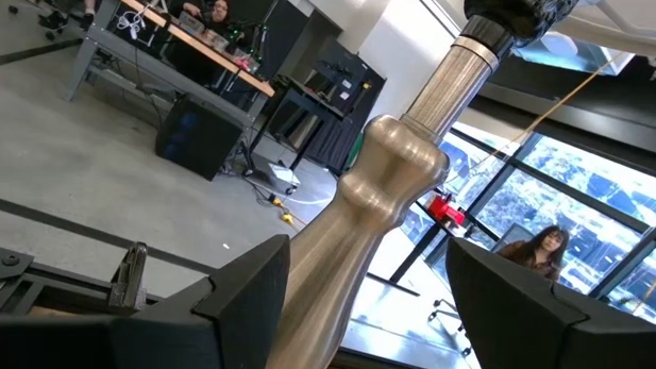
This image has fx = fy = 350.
pixel (493, 326) depth - 8 centimetres
depth reading for pixel (385, 73) - 458 centimetres
viewer distance to pixel (89, 244) - 145 centimetres
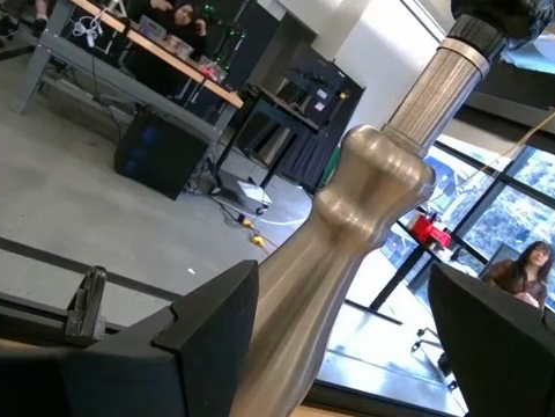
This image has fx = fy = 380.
pixel (331, 137) depth - 452 centimetres
depth reading for pixel (295, 148) - 360 centimetres
viewer distance to pixel (207, 20) - 282 centimetres
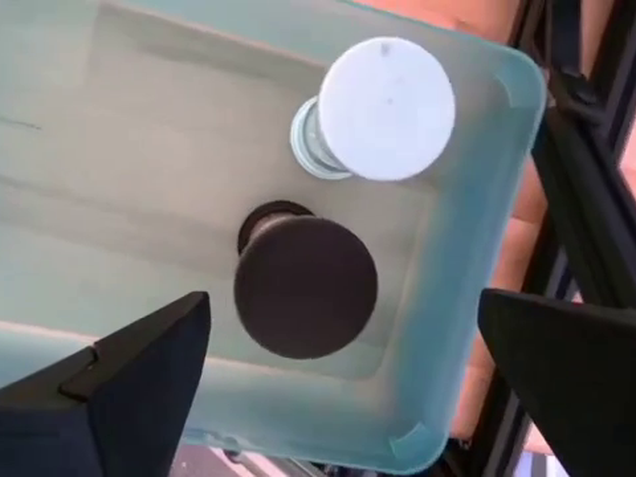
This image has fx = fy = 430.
pixel (308, 395) depth - 25 centimetres
depth reading for pixel (184, 186) - 22 centimetres
viewer distance to pixel (628, 33) - 24 centimetres
